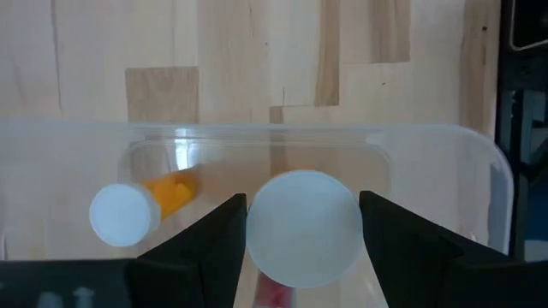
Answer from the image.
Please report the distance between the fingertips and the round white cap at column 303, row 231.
0.5 inches
